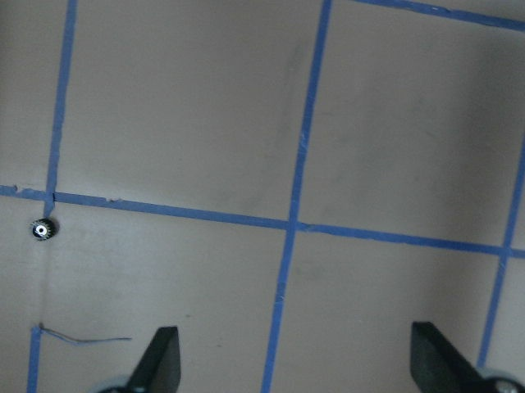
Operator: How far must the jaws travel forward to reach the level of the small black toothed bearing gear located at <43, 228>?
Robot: 222 millimeters
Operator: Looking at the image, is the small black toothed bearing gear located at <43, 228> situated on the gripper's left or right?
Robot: Left
